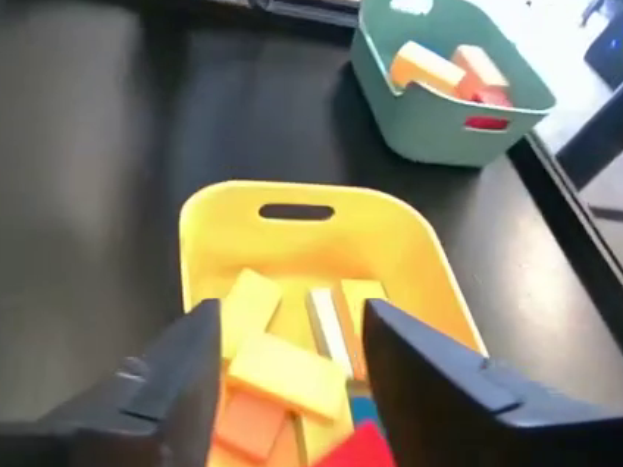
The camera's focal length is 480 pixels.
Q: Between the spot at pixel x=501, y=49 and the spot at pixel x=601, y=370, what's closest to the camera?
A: spot at pixel x=601, y=370
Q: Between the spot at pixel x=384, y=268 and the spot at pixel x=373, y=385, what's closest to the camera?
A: spot at pixel x=373, y=385
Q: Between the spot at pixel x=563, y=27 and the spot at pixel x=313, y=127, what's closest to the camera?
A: spot at pixel x=313, y=127
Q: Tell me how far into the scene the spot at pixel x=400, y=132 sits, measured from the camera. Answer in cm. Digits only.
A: 43.7
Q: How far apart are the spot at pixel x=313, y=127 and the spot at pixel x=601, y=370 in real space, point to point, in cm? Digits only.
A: 29.8
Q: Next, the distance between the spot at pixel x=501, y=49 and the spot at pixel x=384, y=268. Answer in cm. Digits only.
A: 31.5
